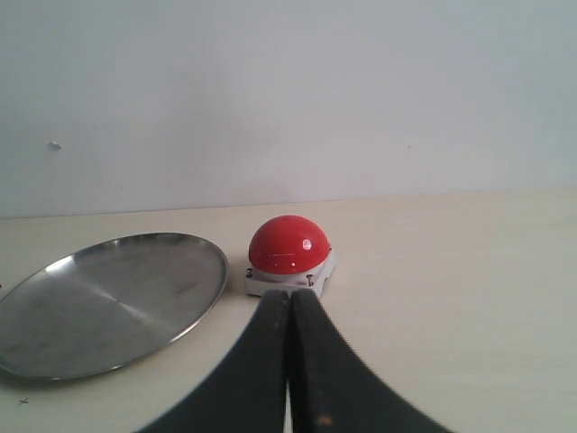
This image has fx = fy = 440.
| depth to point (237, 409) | 0.066 m |
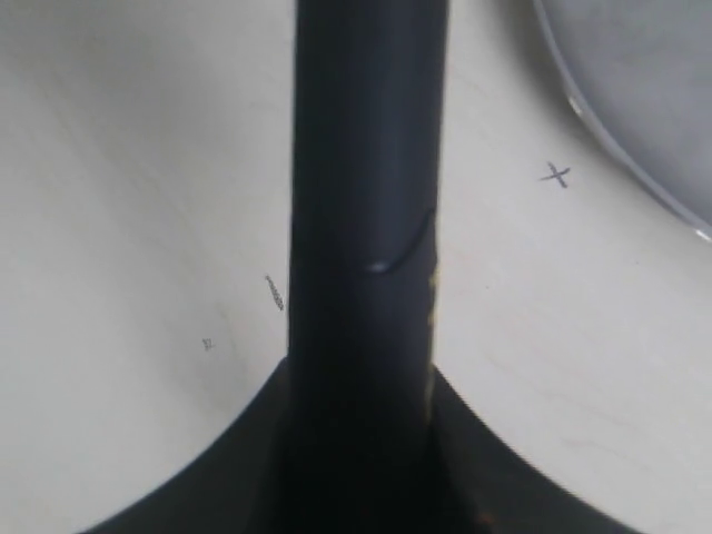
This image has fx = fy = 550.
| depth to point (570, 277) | 0.176 m |
